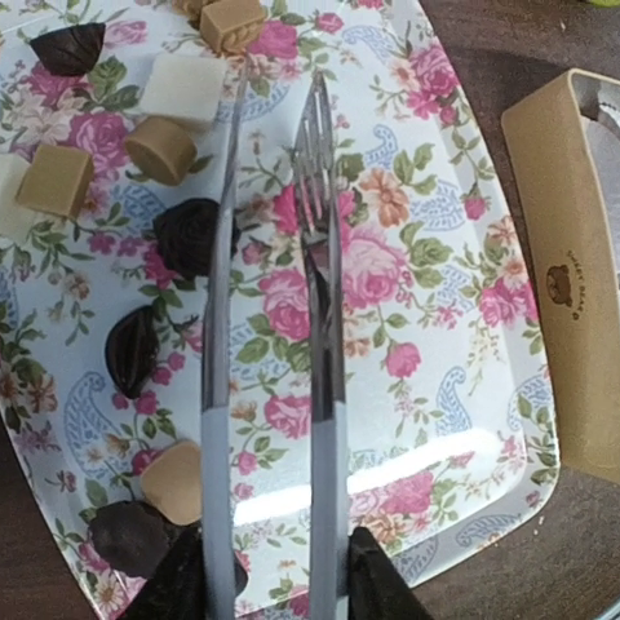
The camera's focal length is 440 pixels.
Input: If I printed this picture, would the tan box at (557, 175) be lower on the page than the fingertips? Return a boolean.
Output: false
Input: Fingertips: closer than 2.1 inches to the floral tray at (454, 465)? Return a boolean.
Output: false
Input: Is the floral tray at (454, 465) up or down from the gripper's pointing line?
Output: down
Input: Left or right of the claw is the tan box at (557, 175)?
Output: right
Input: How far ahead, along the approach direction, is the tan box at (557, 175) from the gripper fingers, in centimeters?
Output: 11
